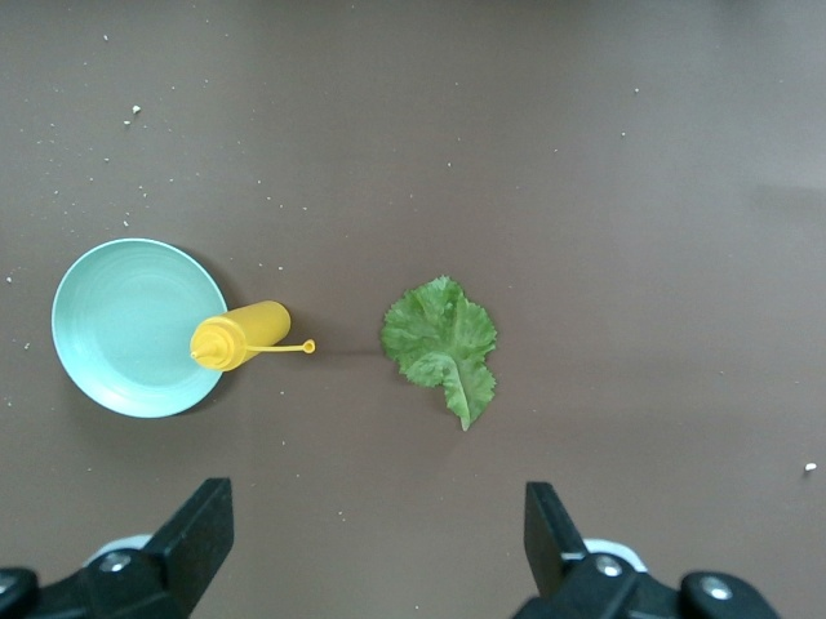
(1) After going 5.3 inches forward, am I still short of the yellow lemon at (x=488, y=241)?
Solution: not in view
(2) Euclidean distance, fingertips → the green lettuce leaf in inches?
Solution: 15.3
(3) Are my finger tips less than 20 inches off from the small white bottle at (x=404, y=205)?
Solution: no small white bottle in this image
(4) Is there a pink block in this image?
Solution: no
